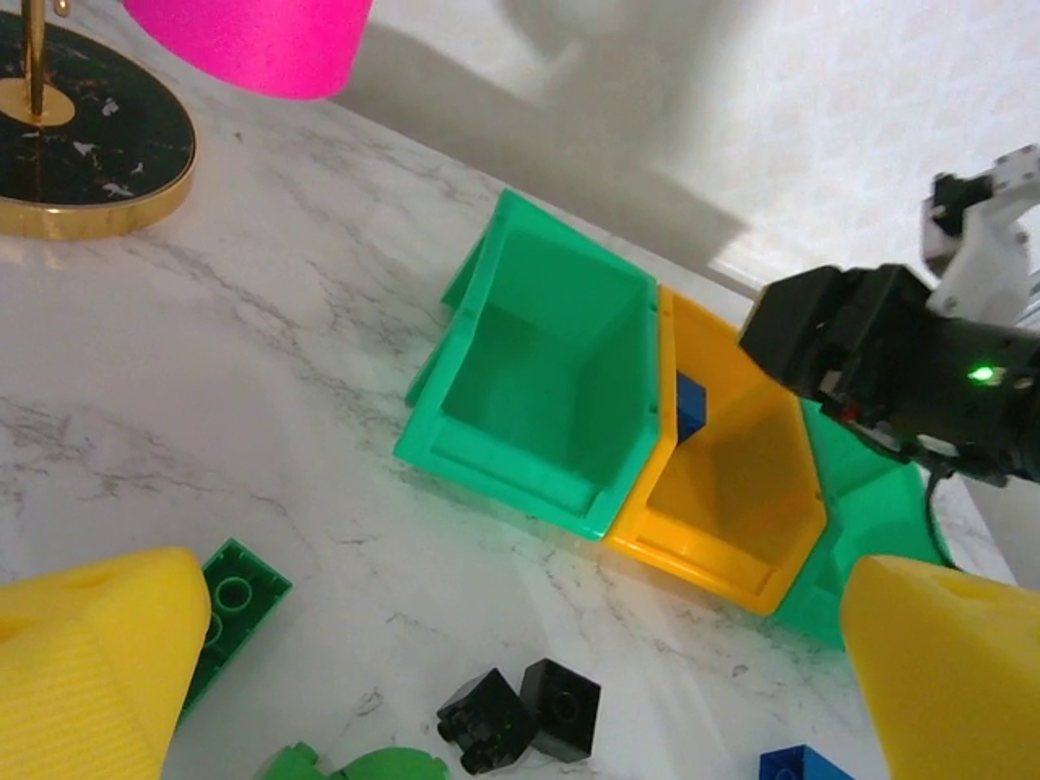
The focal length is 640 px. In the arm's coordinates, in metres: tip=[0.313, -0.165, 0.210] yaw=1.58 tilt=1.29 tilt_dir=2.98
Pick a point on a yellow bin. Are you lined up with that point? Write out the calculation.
Yellow bin: pixel (723, 511)
Spot straight below the gripper: below the image
Offset right in the image ≈ 0.262 m
Offset up in the image ≈ 0.187 m
Image right, in the arm's axes = (cos(yaw), sin(yaw)) = (cos(1.58), sin(1.58)) = (-0.009, 1.000)
Image up, in the arm's axes = (-sin(yaw), cos(yaw)) = (-1.000, -0.009)
Move = offset right × image right + offset up × image up = 0.262 × (-0.009, 1.000) + 0.187 × (-1.000, -0.009) = (-0.189, 0.260) m
New position = tip + move = (0.313, -0.165) + (-0.189, 0.260) = (0.124, 0.095) m
Distance to move = √((-0.189)² + 0.260²) = 0.321 m
Lined up (within 0.02 m)? 0.321 ≥ 0.02, so no
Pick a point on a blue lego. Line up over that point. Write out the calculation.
Blue lego: pixel (788, 756)
Spot straight below the gripper: below the image
Offset right in the image ≈ 0.265 m
Offset up in the image ≈ 0.038 m
Image right, in the arm's axes = (cos(yaw), sin(yaw)) = (cos(1.58), sin(1.58)) = (-0.009, 1.000)
Image up, in the arm's axes = (-sin(yaw), cos(yaw)) = (-1.000, -0.009)
Move = offset right × image right + offset up × image up = 0.265 × (-0.009, 1.000) + 0.038 × (-1.000, -0.009) = (-0.040, 0.265) m
New position = tip + move = (0.313, -0.165) + (-0.040, 0.265) = (0.273, 0.100) m
Distance to move = √((-0.040)² + 0.265²) = 0.268 m
Lined up before the move (within 0.02 m)? 0.268 ≥ 0.02, so no
